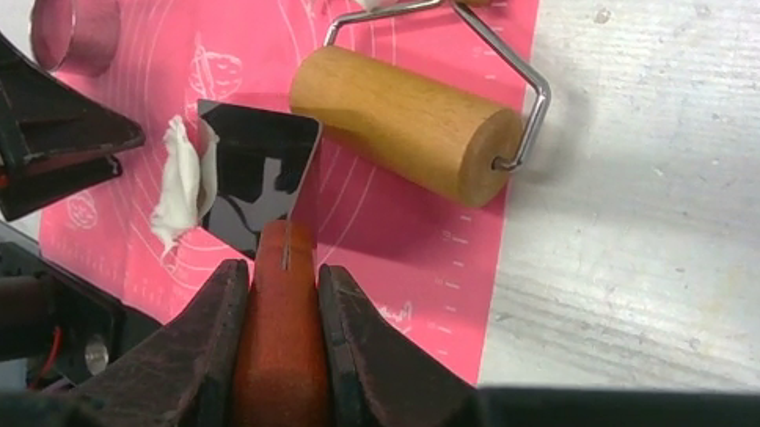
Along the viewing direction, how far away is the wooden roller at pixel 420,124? Looks like 25.0cm.
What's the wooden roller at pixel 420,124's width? Maybe 3.7cm.
